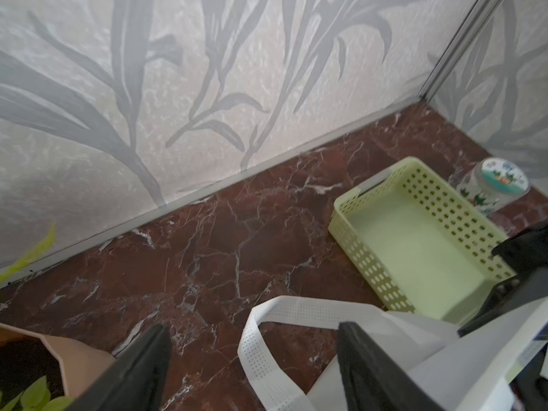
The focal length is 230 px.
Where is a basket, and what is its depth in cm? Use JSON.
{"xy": [415, 237], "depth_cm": 45.6}
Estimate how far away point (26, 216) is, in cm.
37.9
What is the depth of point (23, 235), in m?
0.40
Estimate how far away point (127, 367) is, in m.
0.07
